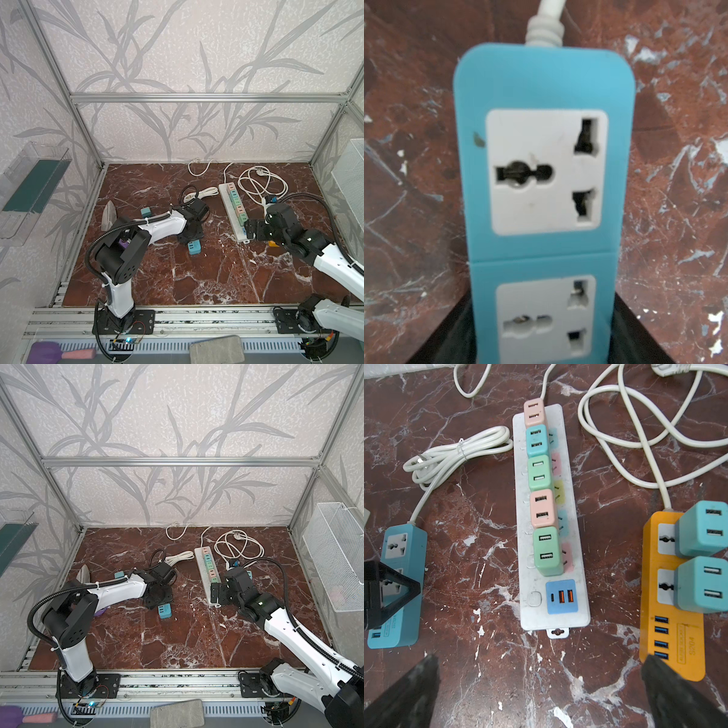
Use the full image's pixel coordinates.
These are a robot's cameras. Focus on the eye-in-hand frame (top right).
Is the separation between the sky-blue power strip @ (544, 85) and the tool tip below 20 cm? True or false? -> True.
